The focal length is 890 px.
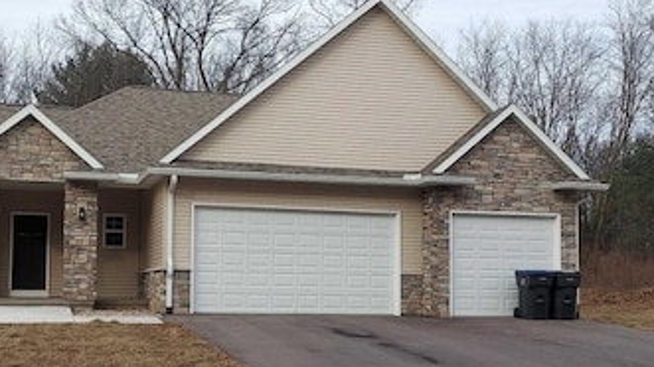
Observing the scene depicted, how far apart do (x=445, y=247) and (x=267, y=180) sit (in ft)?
12.4

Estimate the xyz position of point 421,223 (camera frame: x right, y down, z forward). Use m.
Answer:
(1.92, 0.83, 18.26)

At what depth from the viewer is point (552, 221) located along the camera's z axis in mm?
18573

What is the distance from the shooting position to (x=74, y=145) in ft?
59.1

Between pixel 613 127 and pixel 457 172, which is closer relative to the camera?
pixel 457 172

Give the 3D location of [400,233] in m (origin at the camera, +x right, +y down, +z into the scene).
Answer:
(1.47, 1.02, 18.07)

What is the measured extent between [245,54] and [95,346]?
30250mm

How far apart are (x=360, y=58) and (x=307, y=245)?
4136 mm

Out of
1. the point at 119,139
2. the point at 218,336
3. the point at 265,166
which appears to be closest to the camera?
the point at 218,336

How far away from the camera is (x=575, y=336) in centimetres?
1521

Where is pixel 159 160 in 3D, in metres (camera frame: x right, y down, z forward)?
(-3.37, -0.46, 17.69)

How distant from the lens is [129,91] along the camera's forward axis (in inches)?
978

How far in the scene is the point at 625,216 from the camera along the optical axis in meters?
38.7

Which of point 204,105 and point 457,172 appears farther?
point 204,105

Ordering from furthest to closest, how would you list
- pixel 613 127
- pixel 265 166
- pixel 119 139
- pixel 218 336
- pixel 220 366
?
pixel 613 127, pixel 119 139, pixel 265 166, pixel 218 336, pixel 220 366

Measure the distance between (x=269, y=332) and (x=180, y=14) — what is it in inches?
1163

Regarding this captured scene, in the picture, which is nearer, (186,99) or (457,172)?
(457,172)

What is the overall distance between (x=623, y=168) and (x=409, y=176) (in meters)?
22.8

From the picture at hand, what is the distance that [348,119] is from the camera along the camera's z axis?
60.1ft

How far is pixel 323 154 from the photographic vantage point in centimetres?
1799

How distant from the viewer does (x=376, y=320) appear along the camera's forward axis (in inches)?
652

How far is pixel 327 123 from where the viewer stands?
18.1 m

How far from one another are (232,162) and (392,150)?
11.2 ft
